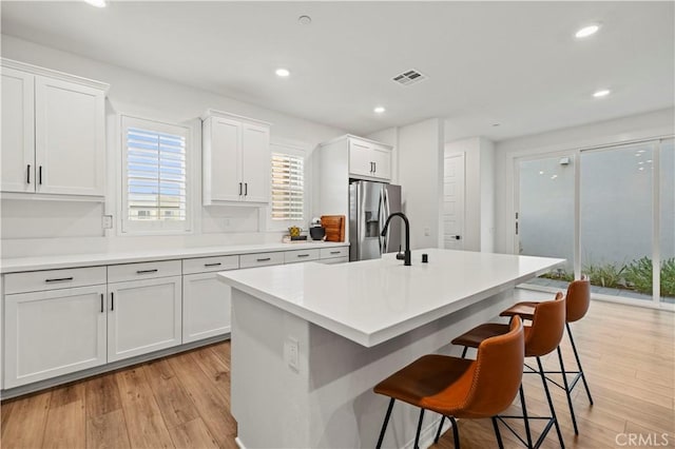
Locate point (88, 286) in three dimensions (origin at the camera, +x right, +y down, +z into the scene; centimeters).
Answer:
(-188, 46, 236)

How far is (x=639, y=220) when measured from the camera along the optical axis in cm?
452

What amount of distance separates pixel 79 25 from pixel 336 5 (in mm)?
1980

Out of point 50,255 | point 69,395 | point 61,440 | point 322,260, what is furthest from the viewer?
point 322,260

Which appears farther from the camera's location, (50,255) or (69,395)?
(50,255)

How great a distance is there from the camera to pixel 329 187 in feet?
14.9

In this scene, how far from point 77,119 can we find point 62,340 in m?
1.72

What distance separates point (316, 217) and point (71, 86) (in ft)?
9.69

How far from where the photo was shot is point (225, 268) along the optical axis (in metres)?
3.09

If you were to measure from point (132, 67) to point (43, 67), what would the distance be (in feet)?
2.25

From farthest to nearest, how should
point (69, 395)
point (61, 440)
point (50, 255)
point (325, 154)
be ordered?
point (325, 154) → point (50, 255) → point (69, 395) → point (61, 440)

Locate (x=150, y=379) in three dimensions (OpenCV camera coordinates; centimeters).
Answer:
(-144, 120, 241)

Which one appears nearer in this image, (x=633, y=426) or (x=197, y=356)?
(x=633, y=426)

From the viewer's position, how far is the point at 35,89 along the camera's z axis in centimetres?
237

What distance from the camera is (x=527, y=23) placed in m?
2.35

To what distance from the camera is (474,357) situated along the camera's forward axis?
2270mm

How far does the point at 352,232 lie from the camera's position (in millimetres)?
4207

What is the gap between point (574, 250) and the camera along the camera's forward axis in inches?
199

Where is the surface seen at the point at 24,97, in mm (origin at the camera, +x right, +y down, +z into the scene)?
(-2325, -945, 2330)

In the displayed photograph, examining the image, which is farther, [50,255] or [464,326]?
[50,255]

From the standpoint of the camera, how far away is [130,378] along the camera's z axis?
243cm

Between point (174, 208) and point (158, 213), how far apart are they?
6.5 inches

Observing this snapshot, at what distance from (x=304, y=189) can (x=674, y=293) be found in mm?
5297
